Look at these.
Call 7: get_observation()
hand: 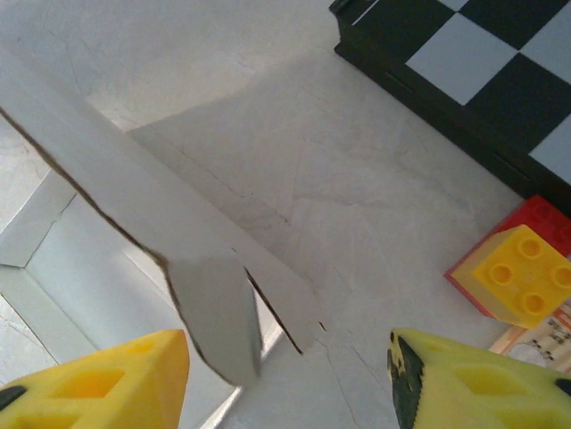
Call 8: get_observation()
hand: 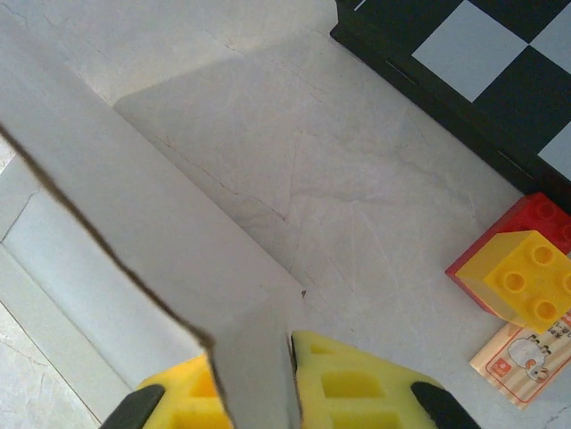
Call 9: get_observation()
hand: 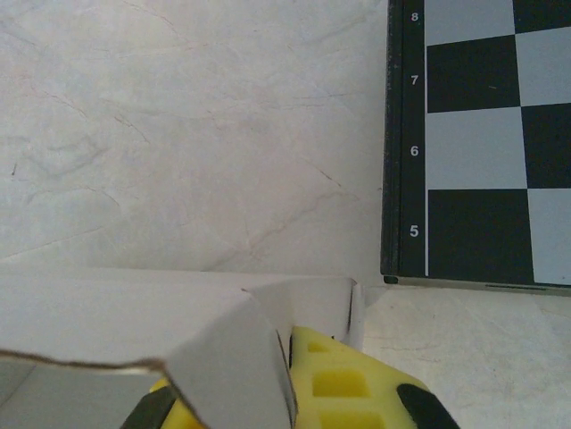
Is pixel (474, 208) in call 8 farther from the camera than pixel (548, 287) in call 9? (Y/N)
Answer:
Y.
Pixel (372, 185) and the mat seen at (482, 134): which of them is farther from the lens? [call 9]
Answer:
pixel (372, 185)
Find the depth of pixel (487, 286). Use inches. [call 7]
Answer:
5.9
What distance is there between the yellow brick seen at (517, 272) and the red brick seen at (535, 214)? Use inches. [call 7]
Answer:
2.1
